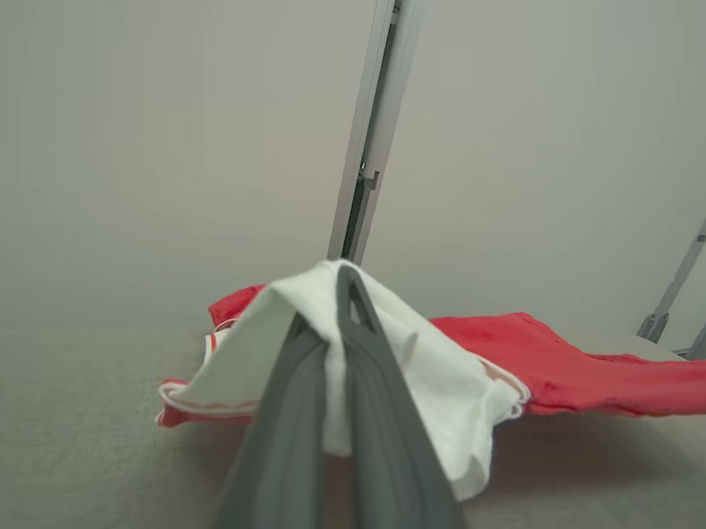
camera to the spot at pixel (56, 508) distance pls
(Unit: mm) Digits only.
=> 177
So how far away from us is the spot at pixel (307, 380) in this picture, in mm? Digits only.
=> 67
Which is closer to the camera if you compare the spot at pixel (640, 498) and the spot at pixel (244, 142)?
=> spot at pixel (640, 498)
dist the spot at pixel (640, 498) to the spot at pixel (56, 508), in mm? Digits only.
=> 378
